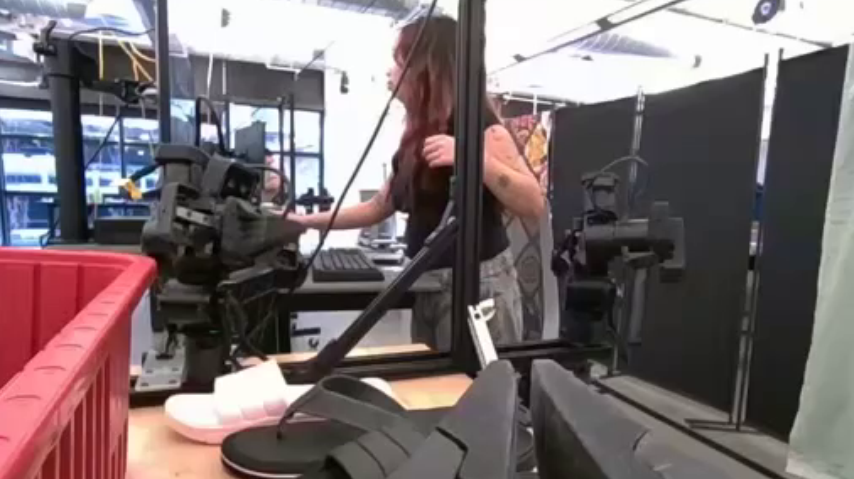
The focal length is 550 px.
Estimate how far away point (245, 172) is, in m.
0.62
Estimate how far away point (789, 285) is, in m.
2.62
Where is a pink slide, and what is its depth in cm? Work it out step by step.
Location: (250, 400)
Edges: (171, 428), (290, 384)
Size in pixels = sqrt((290 - 171)^2 + (428 - 384)^2) = 127 px
Actual size: about 13.8 cm
Distance from the camera = focal length * actual size / size in pixels = 550 * 13.8 / 127 = 59.8 cm
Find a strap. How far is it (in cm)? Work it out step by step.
Location: (348, 402)
Edges: (287, 408), (393, 401)
Size in pixels = sqrt((393 - 287)^2 + (408 - 401)^2) = 106 px
Actual size: about 11.7 cm
Distance from the camera = focal length * actual size / size in pixels = 550 * 11.7 / 106 = 60.7 cm
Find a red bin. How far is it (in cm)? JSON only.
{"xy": [29, 309], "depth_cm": 48.2}
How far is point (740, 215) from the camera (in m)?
2.77
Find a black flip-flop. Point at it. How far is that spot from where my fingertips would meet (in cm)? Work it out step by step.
Where the fingertips would meet: pixel (521, 377), depth: about 11.0 cm
Black flip-flop: pixel (269, 452), depth: about 53.8 cm
Ahead = object depth - fingertip depth = 53.8 - 11.0 = 42.8 cm
Right of the fingertips: about -20.9 cm
Down from the fingertips: about 15.0 cm
Total distance = sqrt(ahead^2 + right^2 + down^2) = sqrt(42.8^2 + (-20.9)^2 + 15.0^2) = 49.9 cm
